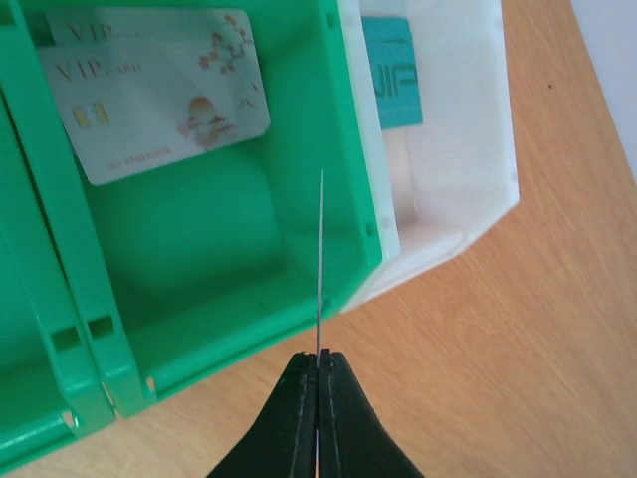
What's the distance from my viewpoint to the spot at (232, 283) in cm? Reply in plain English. Roughly 22.2 cm from the viewpoint.
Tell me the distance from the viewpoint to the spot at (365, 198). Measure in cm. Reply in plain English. 17.4 cm.
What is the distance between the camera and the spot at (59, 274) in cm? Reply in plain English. 11.0 cm, roughly.
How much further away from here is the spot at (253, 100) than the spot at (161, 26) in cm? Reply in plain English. Roughly 2.7 cm.
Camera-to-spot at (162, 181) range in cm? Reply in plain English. Looks like 19.6 cm.
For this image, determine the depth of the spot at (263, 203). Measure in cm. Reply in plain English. Close to 23.0 cm.
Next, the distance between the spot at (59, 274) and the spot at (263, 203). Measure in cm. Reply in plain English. About 13.0 cm, straight-line.
